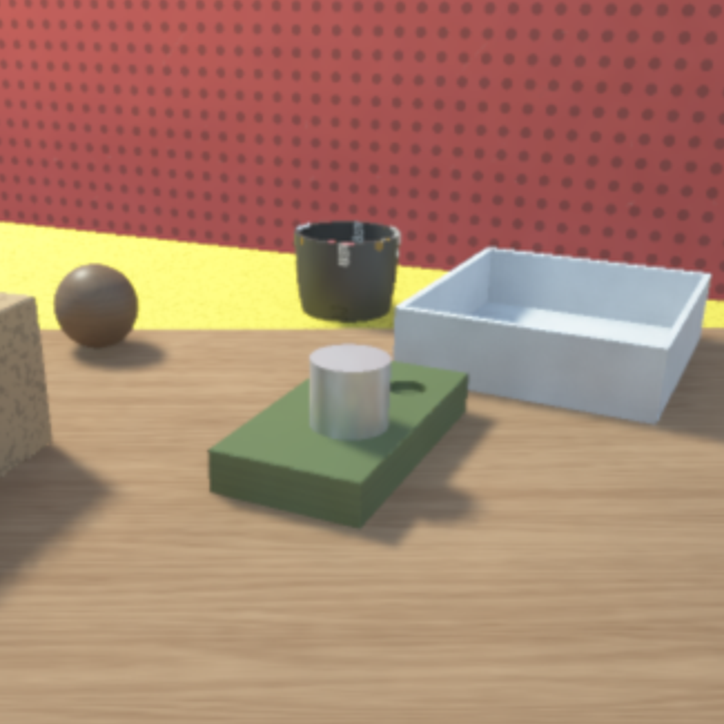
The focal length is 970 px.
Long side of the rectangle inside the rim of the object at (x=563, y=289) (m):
0.120
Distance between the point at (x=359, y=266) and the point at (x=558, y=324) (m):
0.105
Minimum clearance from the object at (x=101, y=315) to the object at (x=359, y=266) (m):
0.090
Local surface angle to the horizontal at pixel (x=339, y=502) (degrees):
90
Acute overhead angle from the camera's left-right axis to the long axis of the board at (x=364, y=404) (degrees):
67
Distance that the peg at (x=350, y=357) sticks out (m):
0.025
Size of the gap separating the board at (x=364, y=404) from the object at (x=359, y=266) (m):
0.094
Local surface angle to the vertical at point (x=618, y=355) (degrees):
1
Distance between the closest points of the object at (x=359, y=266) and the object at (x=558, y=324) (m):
0.037
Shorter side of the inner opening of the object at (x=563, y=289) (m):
0.108
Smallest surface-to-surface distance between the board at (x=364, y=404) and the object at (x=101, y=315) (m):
0.107
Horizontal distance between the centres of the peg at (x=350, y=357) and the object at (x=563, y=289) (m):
0.158
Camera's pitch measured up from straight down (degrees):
70
